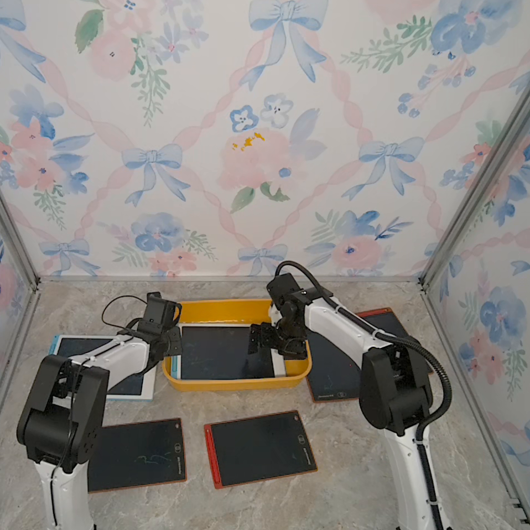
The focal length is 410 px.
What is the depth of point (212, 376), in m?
0.994
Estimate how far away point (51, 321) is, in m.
1.130
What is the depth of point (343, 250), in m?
1.191
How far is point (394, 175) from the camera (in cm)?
101.0
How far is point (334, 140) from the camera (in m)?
0.943
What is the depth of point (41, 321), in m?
1.131
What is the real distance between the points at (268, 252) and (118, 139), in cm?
50.5
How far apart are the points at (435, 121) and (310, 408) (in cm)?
69.9
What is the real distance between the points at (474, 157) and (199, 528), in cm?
103.2
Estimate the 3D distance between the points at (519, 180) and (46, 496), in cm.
112.3
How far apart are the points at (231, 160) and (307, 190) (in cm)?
21.3
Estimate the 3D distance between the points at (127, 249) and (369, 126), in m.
0.687
